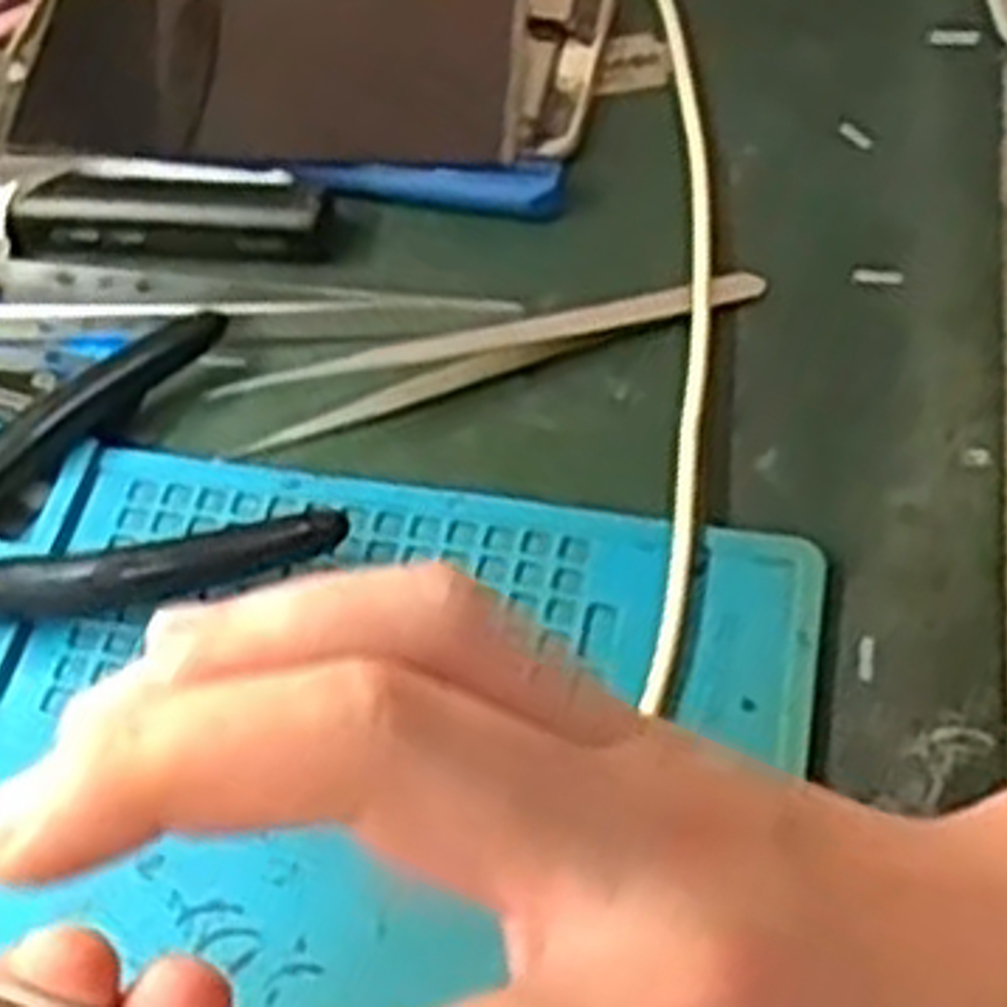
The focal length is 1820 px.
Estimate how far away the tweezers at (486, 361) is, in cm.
41.5
